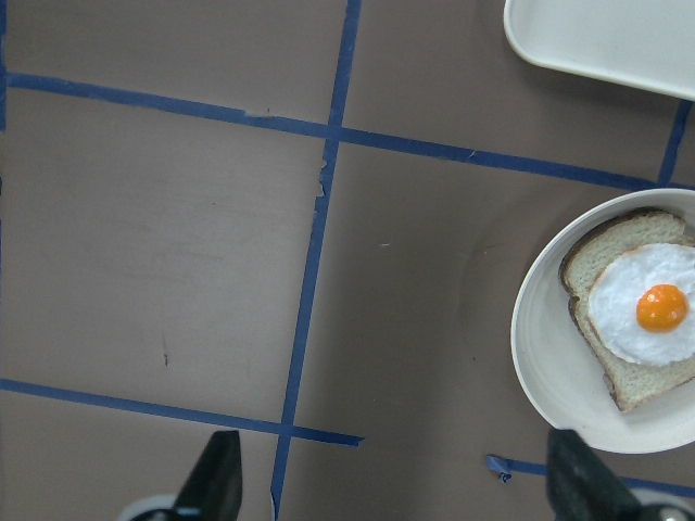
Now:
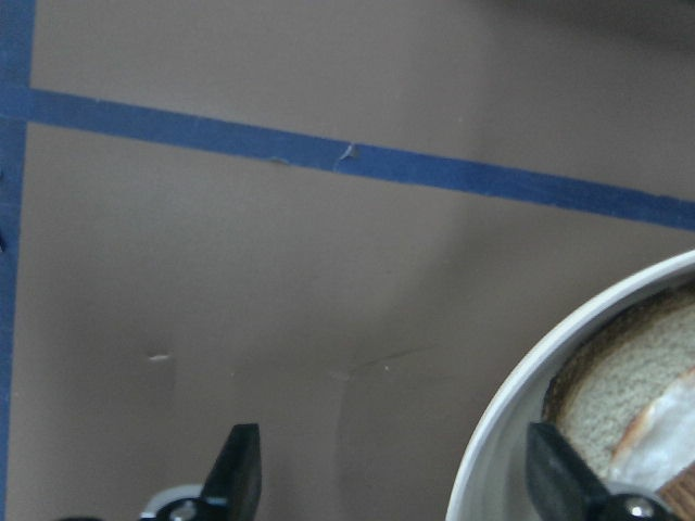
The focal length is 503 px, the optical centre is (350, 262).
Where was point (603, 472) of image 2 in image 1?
[585, 298]
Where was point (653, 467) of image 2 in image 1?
[607, 294]
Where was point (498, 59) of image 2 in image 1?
[541, 113]
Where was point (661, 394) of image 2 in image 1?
[612, 262]
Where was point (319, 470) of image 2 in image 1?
[451, 300]
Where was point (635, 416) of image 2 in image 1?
[600, 272]
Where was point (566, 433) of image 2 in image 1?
[568, 280]
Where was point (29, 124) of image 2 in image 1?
[340, 142]
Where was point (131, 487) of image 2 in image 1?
[366, 305]
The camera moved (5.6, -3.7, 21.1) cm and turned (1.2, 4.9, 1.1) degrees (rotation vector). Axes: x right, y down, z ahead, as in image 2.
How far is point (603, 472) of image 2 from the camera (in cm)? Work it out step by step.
In image 1: (585, 298)
Lens distortion: small
With the camera's turn undone = (585, 298) rotated by (-1.2, -4.9, -1.1) degrees = (536, 303)
Disparity in y = 303 − 472 = -169 px
Pixels from centre = 303 − 262 = 41 px
Depth = (focal length × move down − pixels from centre × move ahead) ÷ disparity = (503 × (-3.7) − 41 × 21.1) ÷ (-169) = (-1861.1 − 865.1) ÷ (-169) = -2726.2 ÷ (-169) = 16.1 cm
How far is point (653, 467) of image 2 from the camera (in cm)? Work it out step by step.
In image 1: (607, 294)
Lens distortion: small
With the camera's turn undone = (607, 294) rotated by (-1.2, -4.9, -1.1) degrees = (556, 299)
Disparity in y = 299 − 467 = -168 px
Pixels from centre = 299 − 262 = 37 px
Depth = (focal length × move down − pixels from centre × move ahead) ÷ disparity = (503 × (-3.7) − 37 × 21.1) ÷ (-168) = (-1861.1 − 780.7) ÷ (-168) = -2641.8 ÷ (-168) = 15.7 cm
